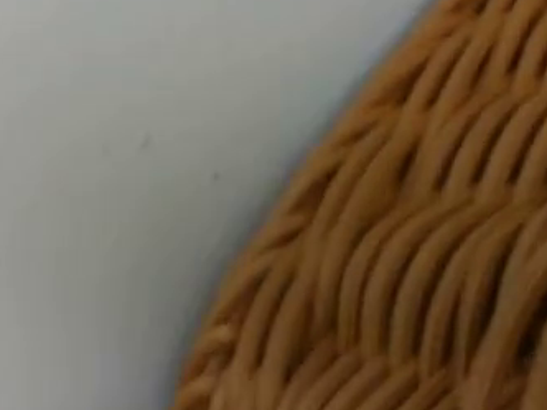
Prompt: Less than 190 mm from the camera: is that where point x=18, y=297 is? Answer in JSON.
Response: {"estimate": true}

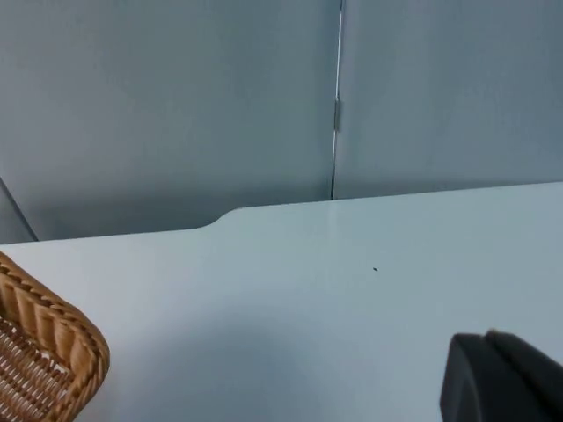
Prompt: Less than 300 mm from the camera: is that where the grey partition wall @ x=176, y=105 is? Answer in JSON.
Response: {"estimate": false}

